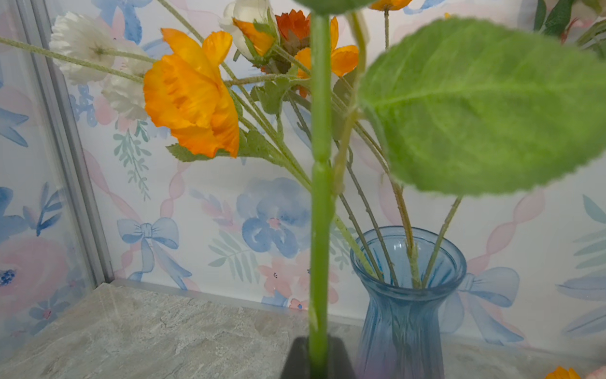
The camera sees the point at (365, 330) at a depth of thirty-three centimetres.
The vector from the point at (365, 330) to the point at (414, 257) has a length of nine centimetres.
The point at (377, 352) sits thirty-two centimetres from the camera.
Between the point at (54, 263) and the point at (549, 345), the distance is eighty-four centimetres.
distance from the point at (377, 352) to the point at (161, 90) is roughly twenty-nine centimetres
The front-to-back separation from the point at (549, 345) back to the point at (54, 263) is sixteen centimetres.
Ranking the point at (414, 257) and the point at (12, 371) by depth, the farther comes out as the point at (12, 371).
